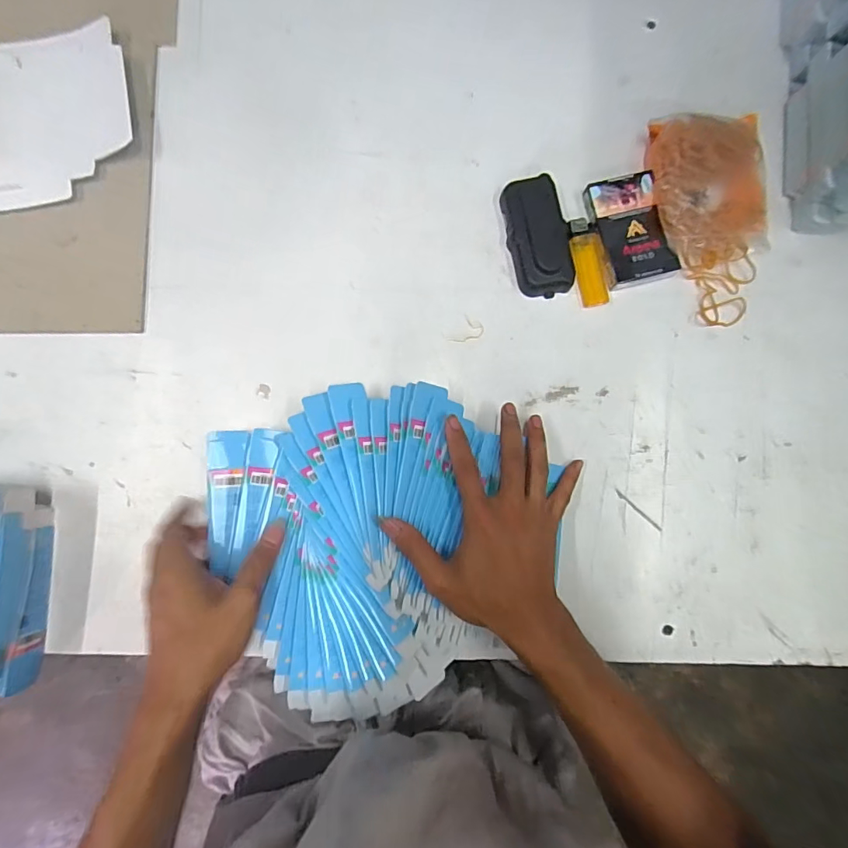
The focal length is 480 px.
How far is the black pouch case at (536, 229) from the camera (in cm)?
43.5
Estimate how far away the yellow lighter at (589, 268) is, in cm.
43.9
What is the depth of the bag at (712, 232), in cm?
42.6
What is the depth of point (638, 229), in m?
0.424
